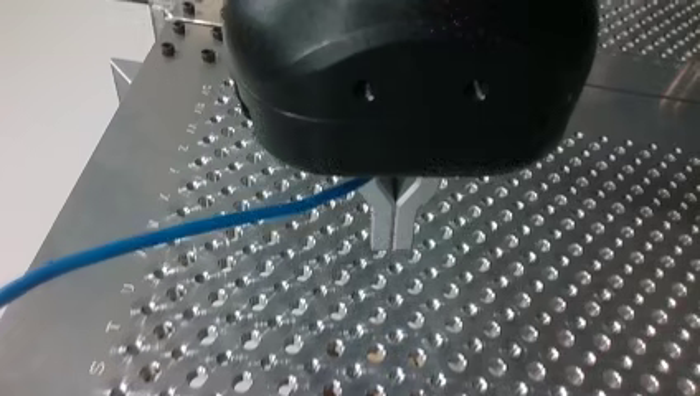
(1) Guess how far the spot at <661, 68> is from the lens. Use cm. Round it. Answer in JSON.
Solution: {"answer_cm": 46}
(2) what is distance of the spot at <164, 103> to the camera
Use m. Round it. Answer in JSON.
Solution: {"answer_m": 0.33}
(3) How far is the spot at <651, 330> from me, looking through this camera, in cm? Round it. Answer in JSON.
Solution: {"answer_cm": 27}
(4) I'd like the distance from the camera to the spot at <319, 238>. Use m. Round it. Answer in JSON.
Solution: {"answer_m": 0.28}
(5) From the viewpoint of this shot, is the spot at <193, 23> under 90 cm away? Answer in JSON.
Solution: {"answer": true}
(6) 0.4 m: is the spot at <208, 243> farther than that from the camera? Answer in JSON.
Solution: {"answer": false}
